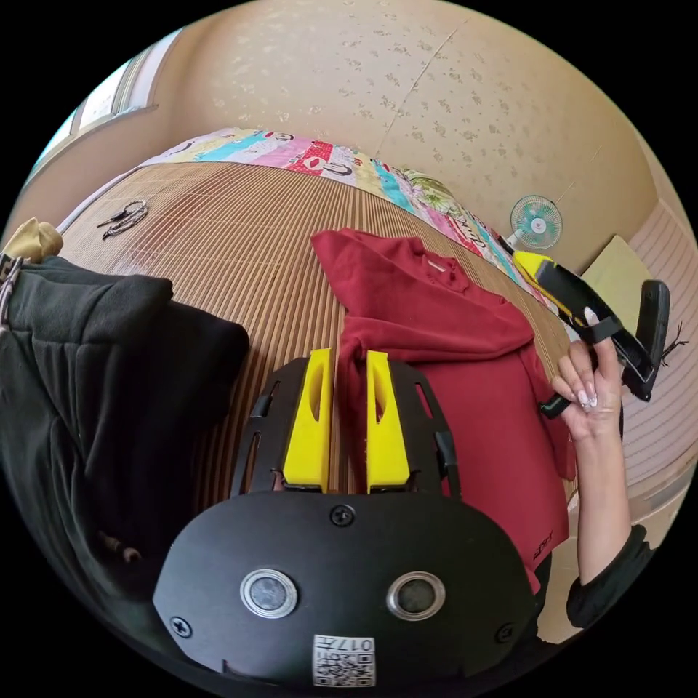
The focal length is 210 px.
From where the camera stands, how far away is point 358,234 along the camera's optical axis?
12.08 inches

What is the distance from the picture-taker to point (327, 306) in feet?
0.761

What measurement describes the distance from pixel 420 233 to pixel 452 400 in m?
0.452

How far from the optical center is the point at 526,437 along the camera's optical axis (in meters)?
0.248

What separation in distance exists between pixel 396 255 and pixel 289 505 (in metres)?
0.370

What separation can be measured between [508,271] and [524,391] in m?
0.750

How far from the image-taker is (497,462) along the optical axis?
209 mm

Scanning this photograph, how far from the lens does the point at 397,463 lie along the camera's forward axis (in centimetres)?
6.6

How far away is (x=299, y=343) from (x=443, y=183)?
4.726ft

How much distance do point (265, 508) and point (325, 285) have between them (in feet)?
0.790

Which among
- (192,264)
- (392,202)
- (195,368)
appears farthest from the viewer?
(392,202)

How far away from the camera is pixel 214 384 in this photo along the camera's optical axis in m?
0.097

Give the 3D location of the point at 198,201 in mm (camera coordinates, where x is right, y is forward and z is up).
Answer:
(-282, 251, 283)

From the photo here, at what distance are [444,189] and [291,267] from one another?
1132mm

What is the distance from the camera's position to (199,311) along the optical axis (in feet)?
0.355

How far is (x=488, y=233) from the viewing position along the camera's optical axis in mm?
1012

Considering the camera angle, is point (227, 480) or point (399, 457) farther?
point (227, 480)

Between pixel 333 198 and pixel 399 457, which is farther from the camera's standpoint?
pixel 333 198

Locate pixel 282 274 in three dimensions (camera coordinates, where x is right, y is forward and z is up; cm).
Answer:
(-8.4, 23.1, 9.7)

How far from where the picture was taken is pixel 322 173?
47.3 cm

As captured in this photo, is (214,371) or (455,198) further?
(455,198)

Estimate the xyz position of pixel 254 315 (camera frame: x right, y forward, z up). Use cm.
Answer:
(-9.8, 19.4, 4.0)

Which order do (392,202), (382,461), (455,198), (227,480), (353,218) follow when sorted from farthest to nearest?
(455,198) > (392,202) > (353,218) > (227,480) > (382,461)
